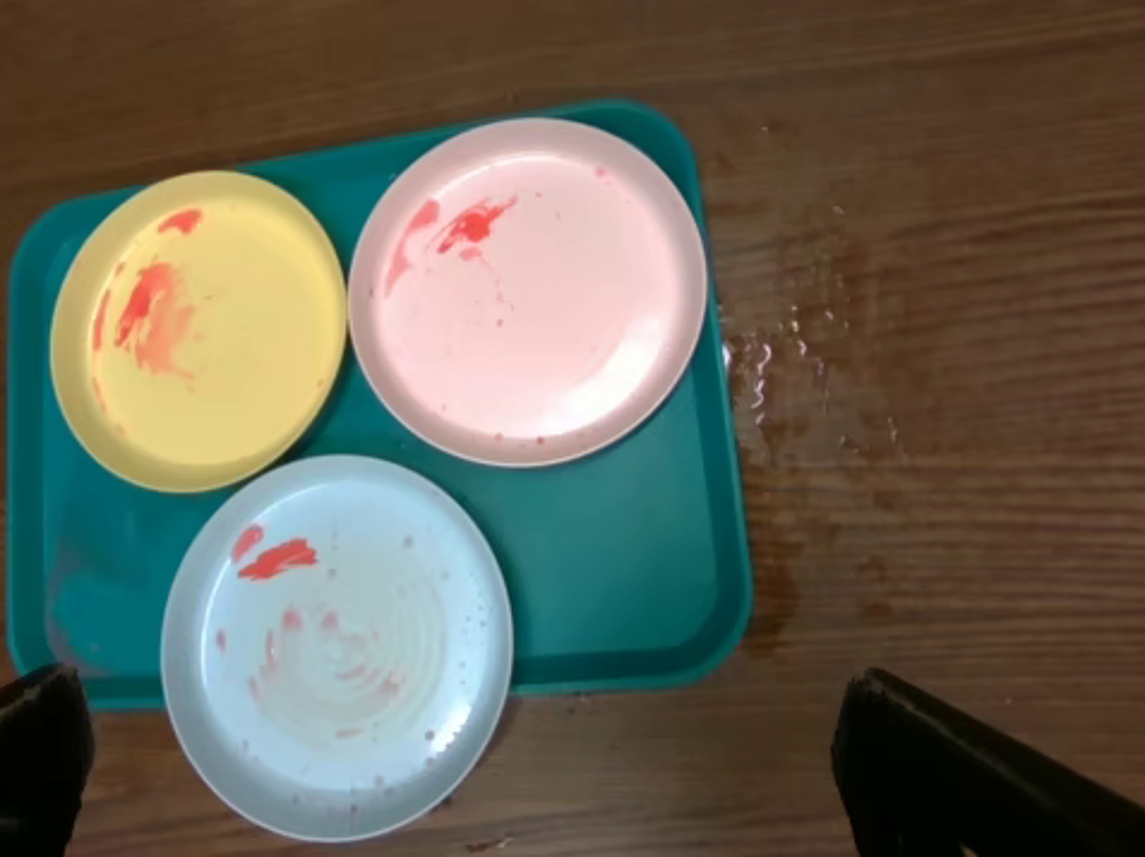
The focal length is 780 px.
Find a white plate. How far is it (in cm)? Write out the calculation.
Location: (334, 630)
Edge pixels: (163, 633), (510, 664)
Apparent span = √((510 - 163)² + (664 - 633)²) = 348 px
True span ≈ 18.5 cm
Distance = focal length · true span / apparent span = 780 · 18.5 / 348 = 41.5 cm
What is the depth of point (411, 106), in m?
0.455
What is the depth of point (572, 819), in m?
0.383
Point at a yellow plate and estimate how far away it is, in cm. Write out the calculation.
Location: (195, 330)
Edge pixels: (198, 174), (198, 488)
Apparent span = 488 - 174 = 314 px
True span ≈ 18.4 cm
Distance = focal length · true span / apparent span = 780 · 18.4 / 314 = 45.7 cm
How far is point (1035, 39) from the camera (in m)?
0.384
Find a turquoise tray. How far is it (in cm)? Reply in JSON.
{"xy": [613, 529], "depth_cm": 39.6}
